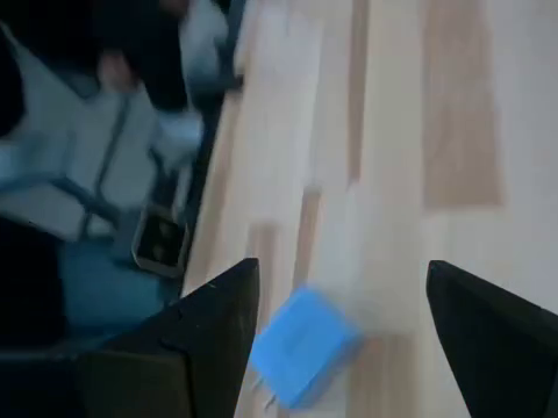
Query: Measure how much further back the surface at column 460, row 120 is relative to the surface at column 495, row 369. Answer in mm. A rough figure will do.
Result: 174 mm
Query: i need the depth for the surface at column 236, row 114
Answer in mm. A rough figure will do.
Result: 361 mm
Query: Tell me how far into the scene the surface at column 429, row 384 sits, measured from the camera. Answer in mm. A rough figure will do.
Result: 194 mm
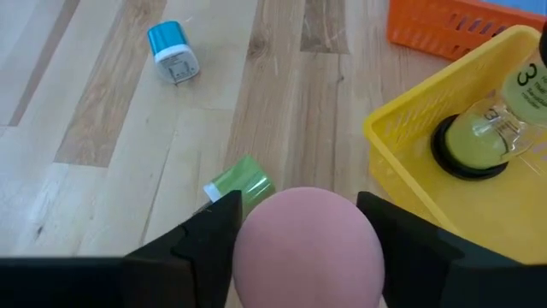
Query: Measure how much further back the surface at column 302, row 122 is relative to the surface at column 379, row 121. Answer in mm. A rough figure will do.
Result: 64 mm
Query: i need the depth for the surface at column 502, row 121
Answer in mm. A rough figure will do.
Result: 149 mm
Query: Tell me how far into the scene the surface at column 167, row 109 sits, measured from the camera. Answer in mm. A rough figure will do.
Result: 219 mm
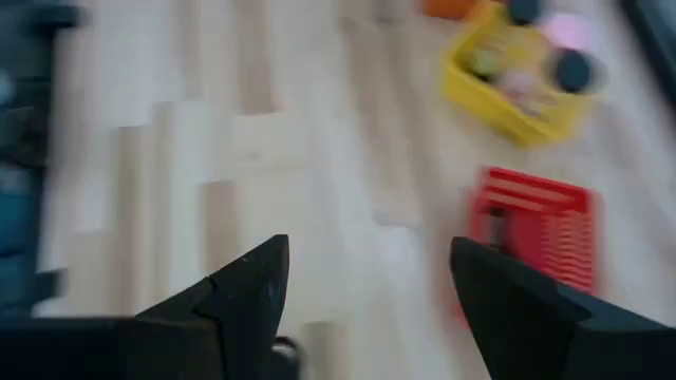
Query: Measure how much further back the surface at column 318, row 215 is relative to the surface at column 503, row 265. Answer in mm. A rough figure will do.
Result: 273 mm
Query: i need the depth for the surface at column 169, row 111
Answer in mm. A rough figure will do.
Result: 377 mm
Query: Tell me how far into the scene the surface at column 318, row 268 sits, measured from the camera. Answer in mm. A rough figure will do.
Result: 340 mm
